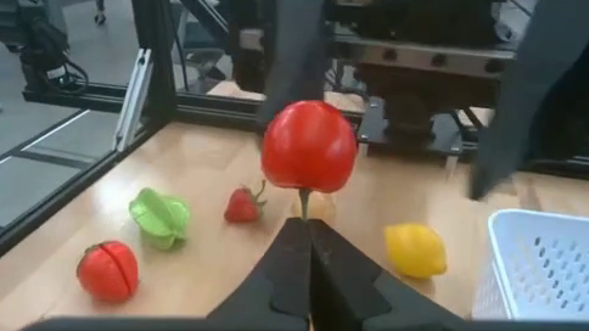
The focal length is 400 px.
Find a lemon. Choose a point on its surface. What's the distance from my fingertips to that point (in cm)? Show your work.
Where the fingertips would meet: at (301, 245), depth ~ 10.9 cm
Lemon: at (415, 250), depth ~ 32.2 cm
Ahead = object depth - fingertip depth = 32.2 - 10.9 = 21.3 cm
Right of the fingertips ~ 11.3 cm
Down from the fingertips ~ 4.0 cm
Total distance = sqrt(ahead**2 + right**2 + down**2) = sqrt(21.3**2 + 11.3**2 + 4.0**2) = 24.4 cm
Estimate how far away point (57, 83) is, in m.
0.690
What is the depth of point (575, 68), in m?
0.128
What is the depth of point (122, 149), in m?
0.534
